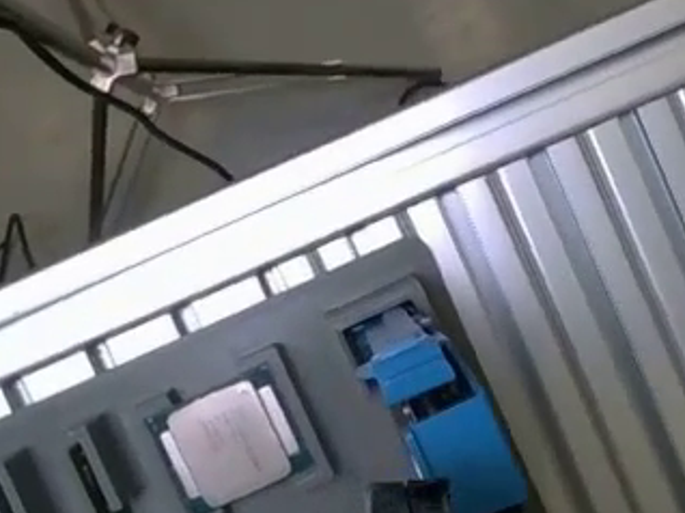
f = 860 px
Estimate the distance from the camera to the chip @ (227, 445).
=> approx. 34.2 cm
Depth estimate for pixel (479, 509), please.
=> approx. 19.3 cm
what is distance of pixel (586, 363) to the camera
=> approx. 35.8 cm
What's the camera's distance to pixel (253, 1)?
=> approx. 121.0 cm
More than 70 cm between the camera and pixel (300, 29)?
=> yes
